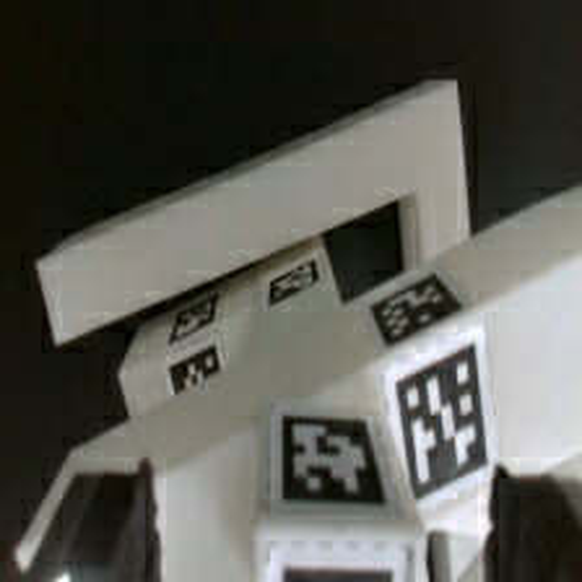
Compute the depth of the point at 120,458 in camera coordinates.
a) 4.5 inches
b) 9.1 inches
a) 4.5 inches

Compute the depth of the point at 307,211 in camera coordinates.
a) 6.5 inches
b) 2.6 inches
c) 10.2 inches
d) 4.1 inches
a) 6.5 inches

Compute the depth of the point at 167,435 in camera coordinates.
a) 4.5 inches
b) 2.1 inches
a) 4.5 inches

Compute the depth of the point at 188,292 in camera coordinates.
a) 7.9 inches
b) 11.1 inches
a) 7.9 inches

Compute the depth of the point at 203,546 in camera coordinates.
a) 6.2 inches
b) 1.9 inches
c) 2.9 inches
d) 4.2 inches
d) 4.2 inches

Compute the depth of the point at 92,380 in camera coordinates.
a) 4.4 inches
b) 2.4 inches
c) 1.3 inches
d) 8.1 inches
d) 8.1 inches

